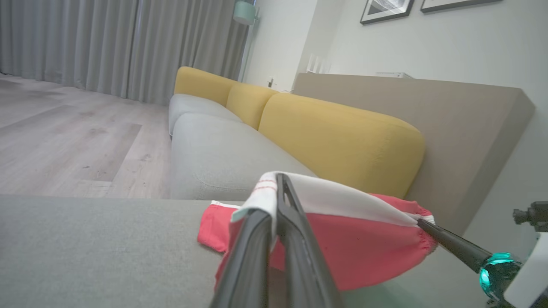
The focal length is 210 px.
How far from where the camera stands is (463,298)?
14.16 inches

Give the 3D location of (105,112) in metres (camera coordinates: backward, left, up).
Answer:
(-2.100, 1.745, 0.522)

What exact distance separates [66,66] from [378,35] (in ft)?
12.440

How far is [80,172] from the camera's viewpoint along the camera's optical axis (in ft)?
3.349

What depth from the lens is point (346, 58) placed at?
179.4 centimetres

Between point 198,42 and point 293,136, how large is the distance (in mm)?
2894

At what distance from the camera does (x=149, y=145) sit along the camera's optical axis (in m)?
1.610

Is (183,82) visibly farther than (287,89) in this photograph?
Yes

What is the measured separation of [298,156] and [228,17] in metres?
3.179

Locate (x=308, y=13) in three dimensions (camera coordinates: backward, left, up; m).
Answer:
(-1.859, -0.312, 1.351)

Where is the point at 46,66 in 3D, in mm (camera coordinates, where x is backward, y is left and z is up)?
(-2581, 3030, 1287)

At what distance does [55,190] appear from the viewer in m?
0.845

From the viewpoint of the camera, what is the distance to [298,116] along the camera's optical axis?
122.9 centimetres

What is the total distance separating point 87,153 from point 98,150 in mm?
84

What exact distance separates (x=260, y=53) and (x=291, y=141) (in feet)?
6.769

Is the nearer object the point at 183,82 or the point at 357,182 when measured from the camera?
the point at 357,182

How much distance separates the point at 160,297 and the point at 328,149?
86.2 cm

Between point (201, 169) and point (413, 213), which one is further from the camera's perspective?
point (201, 169)

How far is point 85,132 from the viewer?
1.492 meters

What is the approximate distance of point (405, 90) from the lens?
1.002 meters

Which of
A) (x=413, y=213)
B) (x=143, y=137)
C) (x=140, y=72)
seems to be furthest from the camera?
(x=140, y=72)

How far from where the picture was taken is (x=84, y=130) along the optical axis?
151.2cm

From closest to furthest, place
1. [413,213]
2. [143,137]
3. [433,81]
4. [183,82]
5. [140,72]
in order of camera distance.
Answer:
1. [413,213]
2. [433,81]
3. [143,137]
4. [183,82]
5. [140,72]
